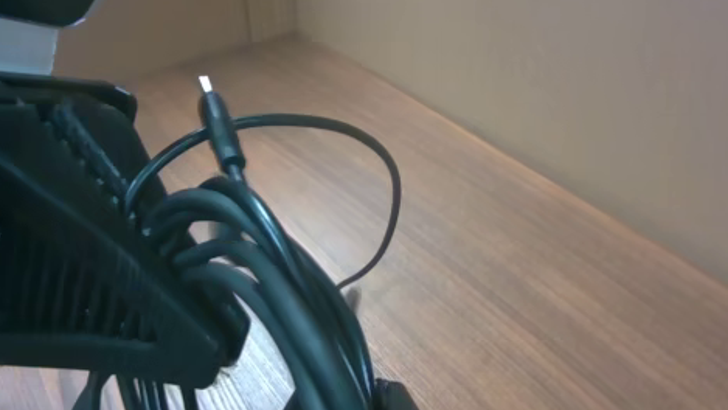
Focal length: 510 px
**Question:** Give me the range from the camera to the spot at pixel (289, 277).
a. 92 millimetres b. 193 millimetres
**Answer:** a

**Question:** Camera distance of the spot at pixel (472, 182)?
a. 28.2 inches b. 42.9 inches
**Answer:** a

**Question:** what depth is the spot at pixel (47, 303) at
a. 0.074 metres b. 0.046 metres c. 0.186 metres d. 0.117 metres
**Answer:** d

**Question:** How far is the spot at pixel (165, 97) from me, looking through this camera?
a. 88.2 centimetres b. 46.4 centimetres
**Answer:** a

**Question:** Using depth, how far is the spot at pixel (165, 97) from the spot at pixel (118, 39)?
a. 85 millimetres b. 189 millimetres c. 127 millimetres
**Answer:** c

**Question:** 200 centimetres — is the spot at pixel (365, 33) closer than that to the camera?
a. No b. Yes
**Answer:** b

